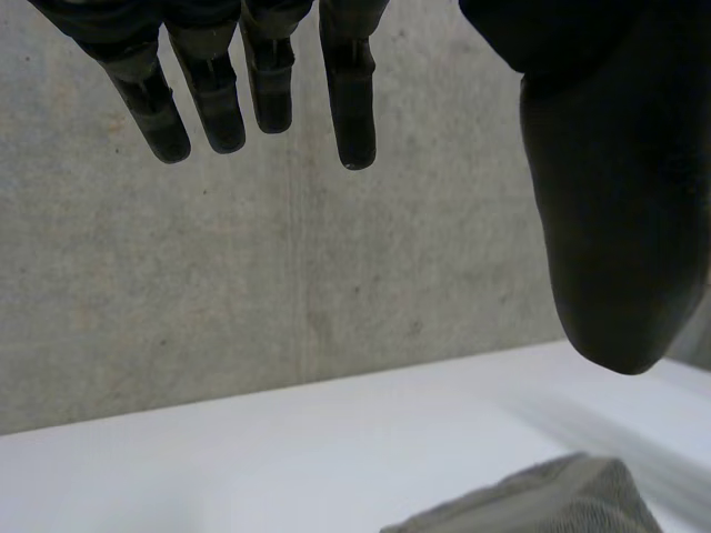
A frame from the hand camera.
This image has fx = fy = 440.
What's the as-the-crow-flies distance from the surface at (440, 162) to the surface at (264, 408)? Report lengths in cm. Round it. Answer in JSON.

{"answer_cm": 50}

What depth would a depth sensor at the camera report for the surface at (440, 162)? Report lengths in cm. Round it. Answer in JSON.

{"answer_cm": 77}

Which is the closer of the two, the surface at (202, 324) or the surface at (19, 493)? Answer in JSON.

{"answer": "surface at (19, 493)"}

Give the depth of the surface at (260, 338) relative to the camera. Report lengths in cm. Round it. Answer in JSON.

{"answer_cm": 70}

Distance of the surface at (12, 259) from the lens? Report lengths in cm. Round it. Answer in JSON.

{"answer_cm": 56}

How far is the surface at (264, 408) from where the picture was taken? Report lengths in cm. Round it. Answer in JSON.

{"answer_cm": 65}

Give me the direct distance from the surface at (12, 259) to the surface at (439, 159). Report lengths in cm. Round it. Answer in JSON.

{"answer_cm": 65}

